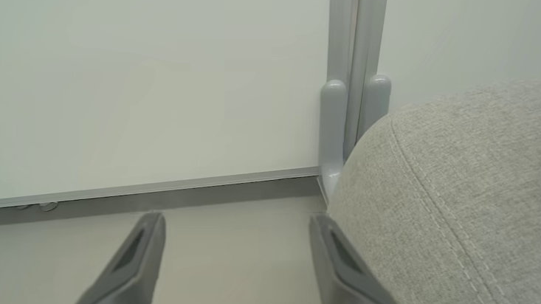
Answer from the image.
**Question:** State how much farther from the camera the spot at pixel (263,178) is than the spot at pixel (180,49). [cm] Number only.
**Answer:** 13.2

**Question:** Guess how far the spot at pixel (181,133) is from the lens. [cm] Number only.
**Answer:** 60.1

**Question:** Range to the spot at pixel (512,302), in cm? Number only.
**Answer:** 14.5

**Question:** the depth at the spot at pixel (217,54), in cm? Number only.
**Answer:** 54.4

**Question:** is the spot at pixel (67,136) further away than 90 cm from cam
Return a boolean.
**Answer:** False

**Question:** What distance is the spot at pixel (290,128) from the camera at, in cm? Number only.
**Answer:** 61.8

**Question:** Please estimate how far the spot at pixel (290,128) lies from the spot at pixel (181,133). [cm] Number only.
**Answer:** 18.1

